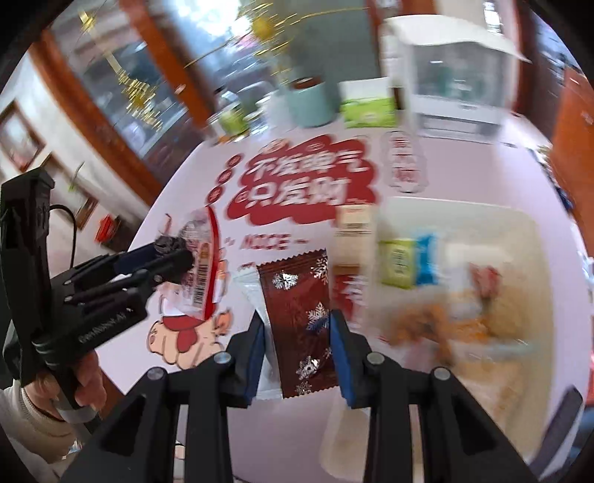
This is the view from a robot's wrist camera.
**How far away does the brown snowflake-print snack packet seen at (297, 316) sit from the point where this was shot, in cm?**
About 11.1 centimeters

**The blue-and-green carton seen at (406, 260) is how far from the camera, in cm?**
About 28.1 centimeters

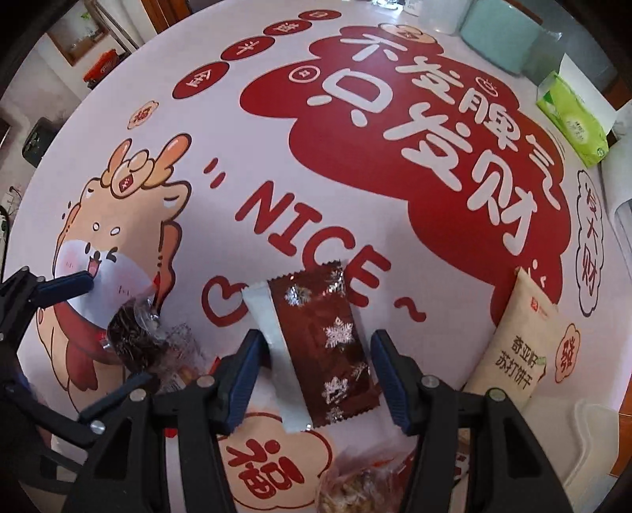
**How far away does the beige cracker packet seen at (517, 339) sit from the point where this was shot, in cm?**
About 10.9 centimeters

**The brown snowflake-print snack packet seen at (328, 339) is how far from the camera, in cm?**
About 11.3 centimeters

